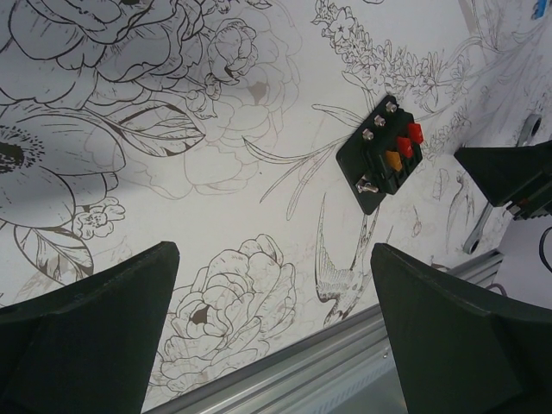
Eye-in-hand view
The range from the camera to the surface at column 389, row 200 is 33.6 cm.
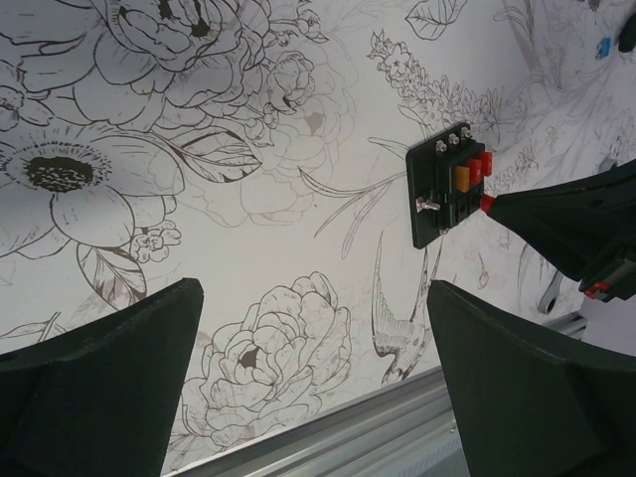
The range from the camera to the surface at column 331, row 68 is 22.0 cm.
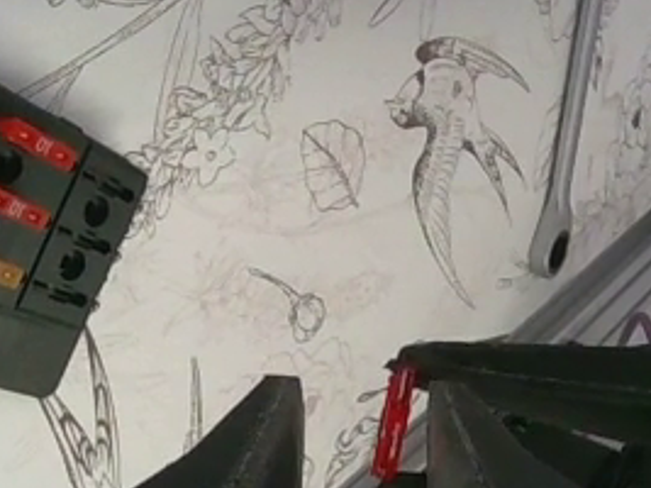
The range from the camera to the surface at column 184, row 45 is 28.7 cm.
